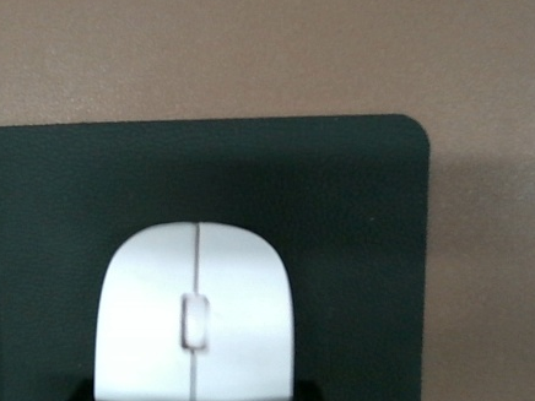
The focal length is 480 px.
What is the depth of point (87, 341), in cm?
15.7
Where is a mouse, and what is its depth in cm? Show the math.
Pixel: (193, 351)
Edges: (93, 375), (292, 375)
Span in the image = 292 − 93 = 199 px
Actual span ≈ 5.8 cm
Distance from the camera = focal length × actual span / span in the image = 480 × 5.8 / 199 = 14.0 cm
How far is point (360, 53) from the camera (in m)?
0.146
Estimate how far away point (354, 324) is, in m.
0.158
